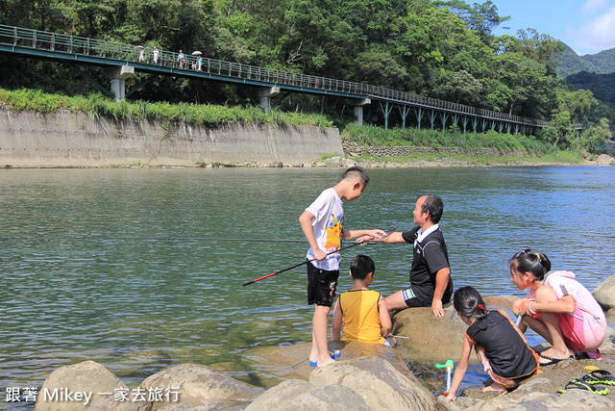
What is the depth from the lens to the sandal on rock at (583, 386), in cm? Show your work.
Edge pixels: (557, 388), (609, 391)
Real size across the view ~ 37.5 cm
Size in the image = sqrt((609 - 557)**2 + (391 - 388)**2) = 52 px
Focal length ~ 550 px
Depth = focal length * real size / size in the image = 550 * 37.5 / 52 = 396.6 cm
